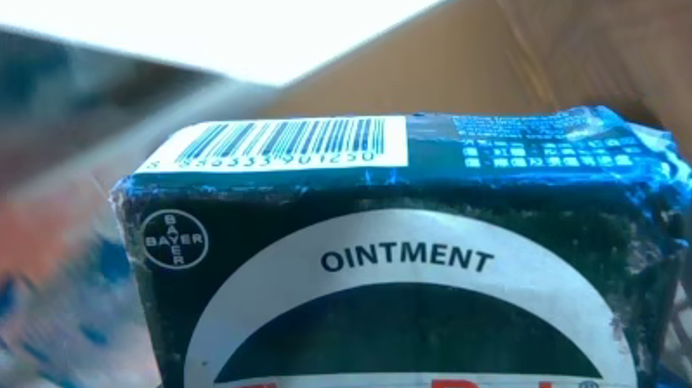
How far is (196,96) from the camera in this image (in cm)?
94.0

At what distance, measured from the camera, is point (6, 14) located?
1.027ft

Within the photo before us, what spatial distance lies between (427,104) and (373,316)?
2.789 feet

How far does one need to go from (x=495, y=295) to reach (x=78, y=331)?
1.068 m

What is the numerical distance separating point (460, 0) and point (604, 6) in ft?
1.338

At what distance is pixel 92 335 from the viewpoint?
99.7 centimetres

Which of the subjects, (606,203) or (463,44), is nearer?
(606,203)

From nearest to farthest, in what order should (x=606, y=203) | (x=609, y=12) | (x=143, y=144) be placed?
(x=606, y=203), (x=609, y=12), (x=143, y=144)

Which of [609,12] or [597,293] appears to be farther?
[609,12]

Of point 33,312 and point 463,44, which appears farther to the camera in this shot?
point 33,312

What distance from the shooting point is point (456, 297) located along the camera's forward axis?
0.064 metres

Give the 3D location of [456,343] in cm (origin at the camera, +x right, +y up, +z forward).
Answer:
(1.3, -1.8, 6.6)

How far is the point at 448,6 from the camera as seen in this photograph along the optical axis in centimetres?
84.0

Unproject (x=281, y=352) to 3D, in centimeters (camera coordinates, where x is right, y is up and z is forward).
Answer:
(-0.8, -1.9, 6.9)

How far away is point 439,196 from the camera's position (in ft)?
0.200

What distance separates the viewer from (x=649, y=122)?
476 mm

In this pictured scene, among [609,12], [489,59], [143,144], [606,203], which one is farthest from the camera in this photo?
[143,144]

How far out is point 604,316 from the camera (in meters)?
0.063

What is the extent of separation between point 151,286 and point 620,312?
0.179 ft

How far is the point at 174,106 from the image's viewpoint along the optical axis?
3.099 feet

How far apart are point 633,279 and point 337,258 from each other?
0.034m

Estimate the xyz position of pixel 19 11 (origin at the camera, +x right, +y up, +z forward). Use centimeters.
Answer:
(-17.6, 10.0, 31.6)
